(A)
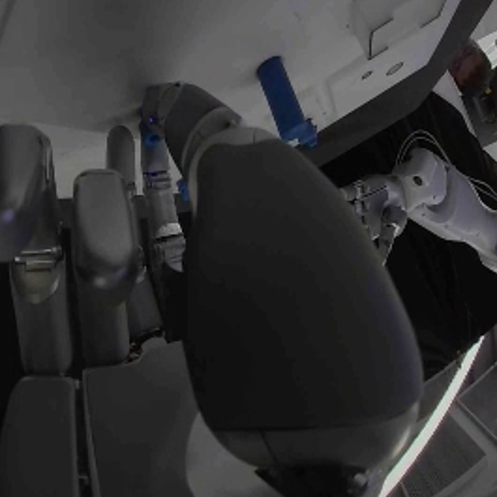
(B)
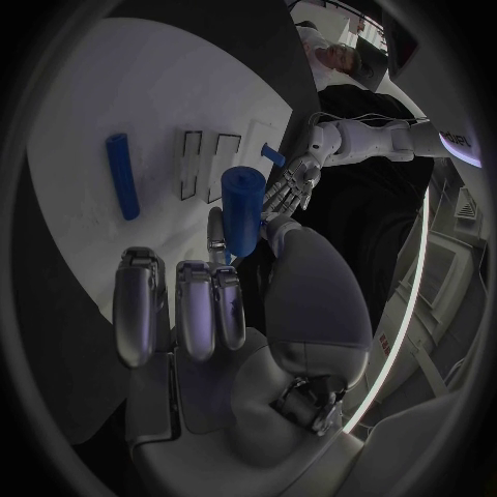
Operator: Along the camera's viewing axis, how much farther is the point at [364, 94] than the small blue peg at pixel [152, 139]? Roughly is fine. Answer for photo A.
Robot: Depth difference is 158 mm.
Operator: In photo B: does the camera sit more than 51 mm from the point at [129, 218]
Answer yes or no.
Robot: Yes.
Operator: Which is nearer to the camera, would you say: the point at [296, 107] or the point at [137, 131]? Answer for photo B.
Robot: The point at [137, 131] is the nearer one.
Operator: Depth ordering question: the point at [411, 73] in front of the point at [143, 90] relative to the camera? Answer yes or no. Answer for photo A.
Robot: No.
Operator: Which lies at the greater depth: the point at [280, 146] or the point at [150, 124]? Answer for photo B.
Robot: Probably the point at [280, 146].
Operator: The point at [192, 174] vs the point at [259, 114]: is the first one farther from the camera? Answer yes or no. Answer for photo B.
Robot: No.
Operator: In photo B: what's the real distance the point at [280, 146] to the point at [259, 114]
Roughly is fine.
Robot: The distance is about 151 mm.
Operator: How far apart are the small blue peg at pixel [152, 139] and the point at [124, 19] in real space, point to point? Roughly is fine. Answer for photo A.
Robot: My estimate is 65 mm.
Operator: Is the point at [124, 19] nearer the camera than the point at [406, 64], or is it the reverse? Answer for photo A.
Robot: The point at [124, 19].
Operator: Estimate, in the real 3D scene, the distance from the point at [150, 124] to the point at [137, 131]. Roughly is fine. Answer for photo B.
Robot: I'd say 11 mm.
